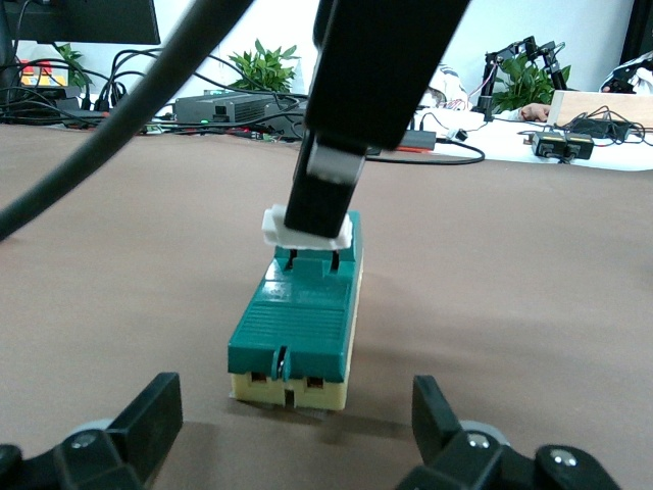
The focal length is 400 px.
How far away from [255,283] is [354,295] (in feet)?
0.248

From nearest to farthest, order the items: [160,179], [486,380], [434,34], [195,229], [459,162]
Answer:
[434,34]
[486,380]
[195,229]
[160,179]
[459,162]

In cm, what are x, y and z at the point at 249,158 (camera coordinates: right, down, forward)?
(-10.9, -12.4, 53.8)

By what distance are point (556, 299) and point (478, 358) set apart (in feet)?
0.286

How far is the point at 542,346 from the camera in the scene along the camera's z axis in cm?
19.6

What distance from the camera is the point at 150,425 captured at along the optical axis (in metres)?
0.125

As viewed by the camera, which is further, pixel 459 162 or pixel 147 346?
pixel 459 162

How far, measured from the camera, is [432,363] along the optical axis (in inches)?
7.15

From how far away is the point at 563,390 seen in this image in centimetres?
16.9

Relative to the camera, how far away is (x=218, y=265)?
0.855 feet

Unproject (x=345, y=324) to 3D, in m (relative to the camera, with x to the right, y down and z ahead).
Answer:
(0.006, 0.030, 0.159)

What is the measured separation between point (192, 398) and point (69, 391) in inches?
1.96

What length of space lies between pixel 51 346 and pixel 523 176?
20.77 inches

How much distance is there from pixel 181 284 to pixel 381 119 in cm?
17.3

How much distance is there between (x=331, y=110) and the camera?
0.367 ft

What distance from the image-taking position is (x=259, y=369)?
0.147 meters

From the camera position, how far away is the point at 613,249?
1.018ft

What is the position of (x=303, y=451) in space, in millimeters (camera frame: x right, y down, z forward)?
(-9, 71, 138)

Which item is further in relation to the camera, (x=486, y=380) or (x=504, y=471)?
(x=486, y=380)

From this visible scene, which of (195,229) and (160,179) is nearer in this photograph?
(195,229)

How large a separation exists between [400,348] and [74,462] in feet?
0.444

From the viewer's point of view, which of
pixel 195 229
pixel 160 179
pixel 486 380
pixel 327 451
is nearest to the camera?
pixel 327 451

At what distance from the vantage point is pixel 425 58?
103 mm
